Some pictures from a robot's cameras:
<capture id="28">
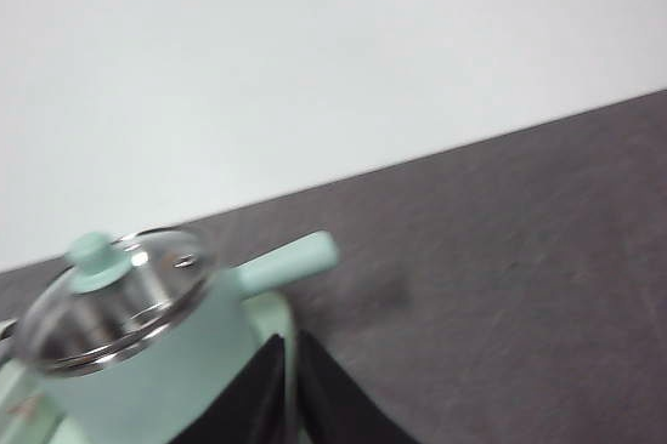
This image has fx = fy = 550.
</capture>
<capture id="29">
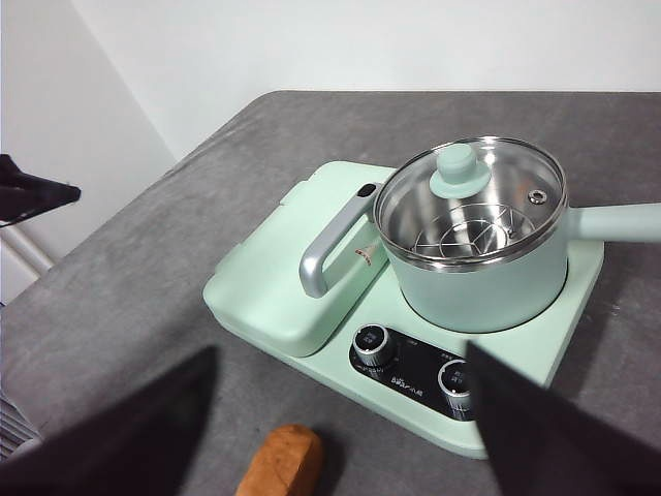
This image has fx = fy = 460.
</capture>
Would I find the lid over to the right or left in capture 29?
Right
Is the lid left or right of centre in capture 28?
Left
